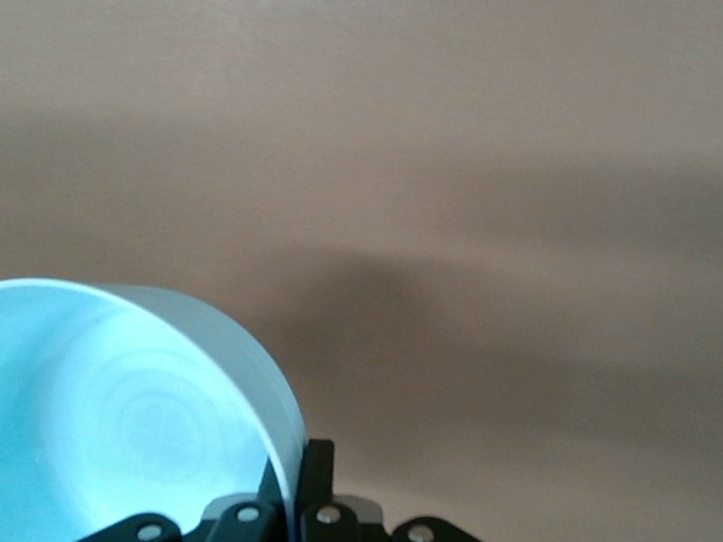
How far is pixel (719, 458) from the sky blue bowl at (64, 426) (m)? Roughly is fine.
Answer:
~0.27 meters
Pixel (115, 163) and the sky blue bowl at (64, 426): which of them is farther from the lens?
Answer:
pixel (115, 163)
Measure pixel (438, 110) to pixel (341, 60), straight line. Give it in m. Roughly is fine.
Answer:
~0.04 meters
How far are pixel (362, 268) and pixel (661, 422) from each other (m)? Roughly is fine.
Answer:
~0.15 meters
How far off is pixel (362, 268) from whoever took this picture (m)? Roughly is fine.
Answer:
~0.25 meters
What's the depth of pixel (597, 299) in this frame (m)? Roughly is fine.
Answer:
~0.24 meters
